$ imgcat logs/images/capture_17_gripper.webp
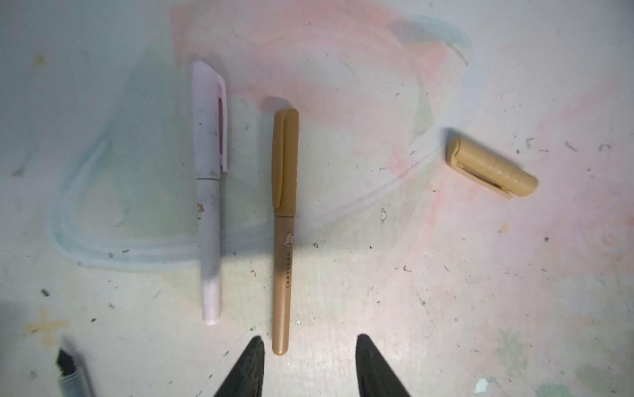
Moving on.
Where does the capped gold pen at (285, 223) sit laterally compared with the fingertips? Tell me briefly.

Around 0.013 m to the left.

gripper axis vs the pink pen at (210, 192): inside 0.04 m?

No.

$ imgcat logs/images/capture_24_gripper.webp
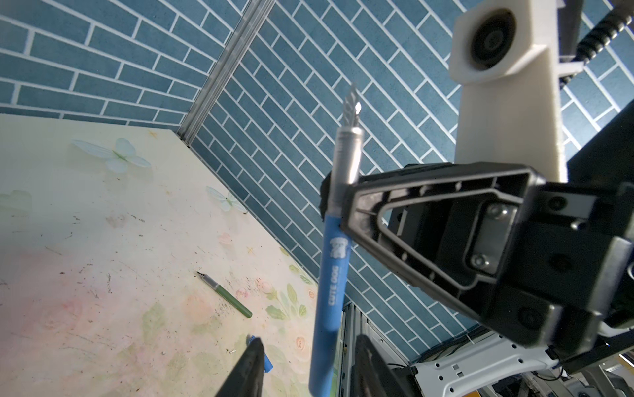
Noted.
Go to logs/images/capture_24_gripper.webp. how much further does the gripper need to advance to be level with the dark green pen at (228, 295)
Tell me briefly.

The dark green pen at (228, 295) is 0.239 m ahead.

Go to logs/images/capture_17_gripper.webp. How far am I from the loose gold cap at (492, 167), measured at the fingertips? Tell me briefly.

Close to 0.143 m.

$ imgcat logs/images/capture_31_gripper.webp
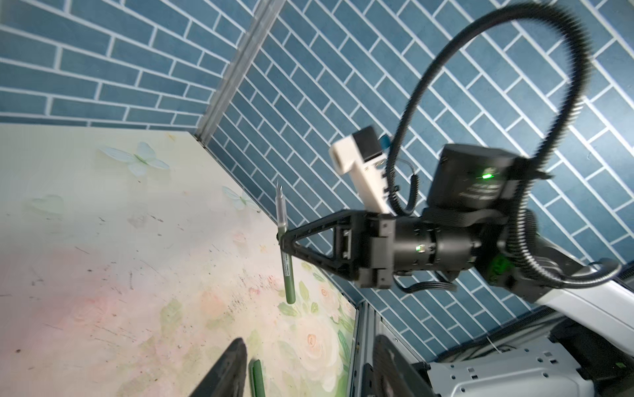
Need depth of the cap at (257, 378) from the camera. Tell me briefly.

Close to 0.339 m.

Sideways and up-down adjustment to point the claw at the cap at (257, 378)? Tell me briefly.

Approximately 0.076 m to the left and 0.269 m down.

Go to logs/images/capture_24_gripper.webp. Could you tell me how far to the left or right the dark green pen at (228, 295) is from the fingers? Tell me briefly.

Close to 0.140 m to the left.

